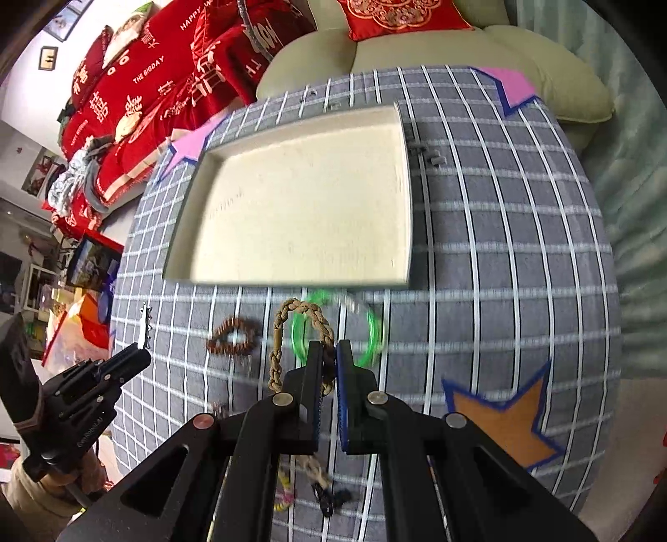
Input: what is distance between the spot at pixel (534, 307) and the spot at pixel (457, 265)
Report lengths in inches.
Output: 3.3 in.
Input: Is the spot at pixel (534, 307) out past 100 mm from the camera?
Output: Yes.
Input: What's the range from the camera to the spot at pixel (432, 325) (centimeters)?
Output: 19.9 cm.
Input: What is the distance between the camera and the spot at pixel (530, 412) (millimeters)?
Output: 148 mm.
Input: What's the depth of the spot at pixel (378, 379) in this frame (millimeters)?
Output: 203 mm.
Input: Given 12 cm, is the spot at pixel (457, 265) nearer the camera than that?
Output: No.
